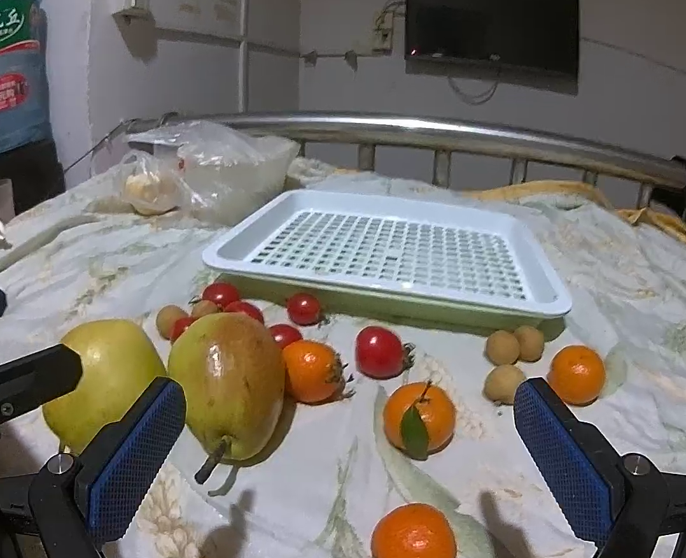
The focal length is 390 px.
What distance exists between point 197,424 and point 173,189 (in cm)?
35.7

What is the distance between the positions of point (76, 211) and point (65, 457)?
490mm

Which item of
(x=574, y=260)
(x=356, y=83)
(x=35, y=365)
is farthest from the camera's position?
(x=356, y=83)

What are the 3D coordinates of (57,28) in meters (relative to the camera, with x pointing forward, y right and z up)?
(0.556, -0.634, 0.544)

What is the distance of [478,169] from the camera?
1.532 meters

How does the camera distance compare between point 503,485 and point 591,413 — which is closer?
point 503,485

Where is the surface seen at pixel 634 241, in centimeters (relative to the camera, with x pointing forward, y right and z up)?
(45.0, 42.2, 5.1)

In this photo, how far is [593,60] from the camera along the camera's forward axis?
1240mm

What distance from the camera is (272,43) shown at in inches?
51.88

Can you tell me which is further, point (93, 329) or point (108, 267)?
point (108, 267)

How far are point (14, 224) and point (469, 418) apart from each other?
1.733 ft

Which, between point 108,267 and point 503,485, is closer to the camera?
point 503,485

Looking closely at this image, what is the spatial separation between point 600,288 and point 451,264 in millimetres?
173

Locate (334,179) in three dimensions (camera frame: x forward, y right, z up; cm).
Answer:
(65.1, -1.5, 16.8)

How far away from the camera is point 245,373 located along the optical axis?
175 millimetres

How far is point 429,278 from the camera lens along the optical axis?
35.9cm

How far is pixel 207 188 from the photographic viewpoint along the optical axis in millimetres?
440

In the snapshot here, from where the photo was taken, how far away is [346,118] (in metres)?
0.664

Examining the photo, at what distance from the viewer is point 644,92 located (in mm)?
1213

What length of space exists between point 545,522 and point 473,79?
1.685m

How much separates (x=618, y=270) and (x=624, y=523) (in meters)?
0.454

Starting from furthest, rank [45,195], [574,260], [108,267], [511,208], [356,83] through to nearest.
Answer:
[356,83] → [45,195] → [511,208] → [574,260] → [108,267]

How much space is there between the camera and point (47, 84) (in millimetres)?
613
